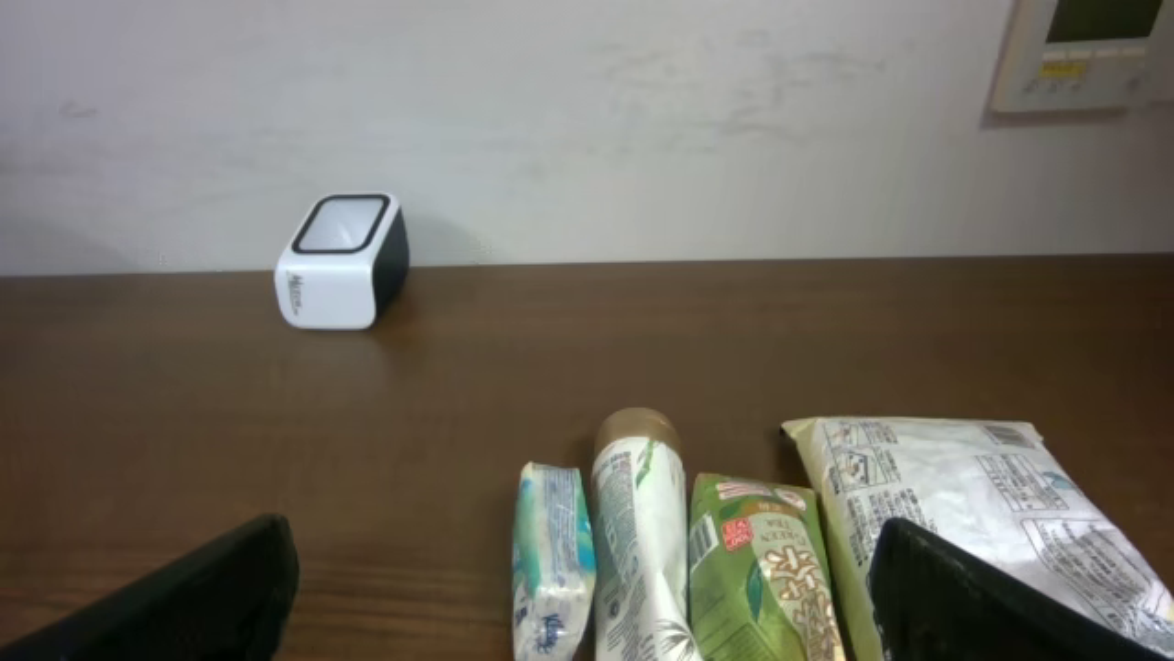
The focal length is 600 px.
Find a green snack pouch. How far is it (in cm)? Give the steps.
Position in the image: (760, 590)
Edges: (690, 567), (826, 567)
Size in the image = 826 − 690 = 136 px
True size ≈ 5.7 cm
Distance = focal length × true size / size in the image = 600 × 5.7 / 136 = 25.1 cm
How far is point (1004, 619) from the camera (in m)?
0.066
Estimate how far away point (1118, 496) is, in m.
0.323
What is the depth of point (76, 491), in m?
0.363
